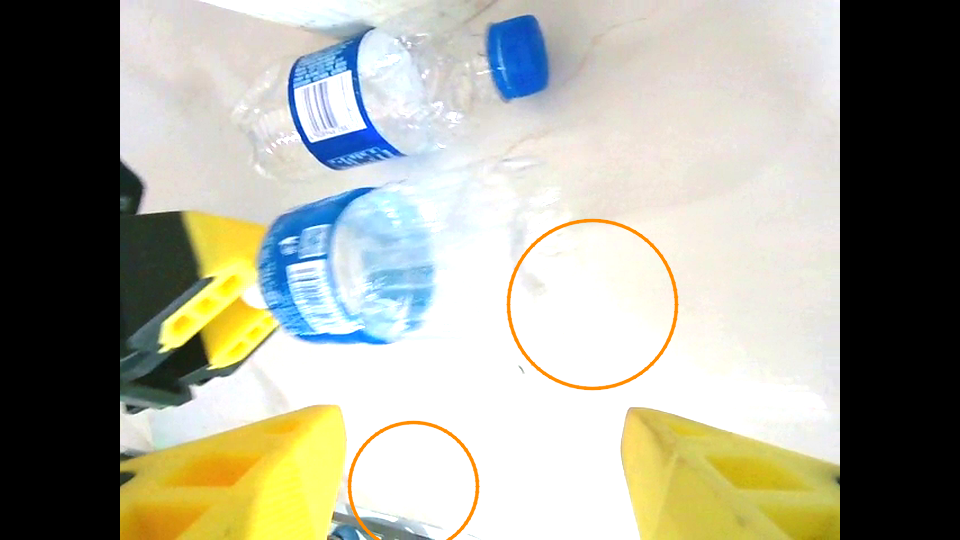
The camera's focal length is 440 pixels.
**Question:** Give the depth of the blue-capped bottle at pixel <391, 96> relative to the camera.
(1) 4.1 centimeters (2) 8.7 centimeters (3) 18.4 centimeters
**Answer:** 3

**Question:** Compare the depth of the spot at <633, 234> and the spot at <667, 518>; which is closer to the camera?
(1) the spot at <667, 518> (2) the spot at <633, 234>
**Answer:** 1

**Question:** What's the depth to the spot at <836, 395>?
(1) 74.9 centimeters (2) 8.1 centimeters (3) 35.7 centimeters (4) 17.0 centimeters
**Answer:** 4

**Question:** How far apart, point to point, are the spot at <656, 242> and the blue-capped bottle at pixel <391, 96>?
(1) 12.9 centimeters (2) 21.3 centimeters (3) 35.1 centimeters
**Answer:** 1

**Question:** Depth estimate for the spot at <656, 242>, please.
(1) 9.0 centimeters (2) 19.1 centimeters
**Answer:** 2

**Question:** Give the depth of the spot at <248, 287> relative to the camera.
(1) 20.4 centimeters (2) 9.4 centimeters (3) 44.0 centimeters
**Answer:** 1

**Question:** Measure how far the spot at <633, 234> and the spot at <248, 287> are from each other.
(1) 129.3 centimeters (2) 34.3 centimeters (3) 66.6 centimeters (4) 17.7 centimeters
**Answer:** 4

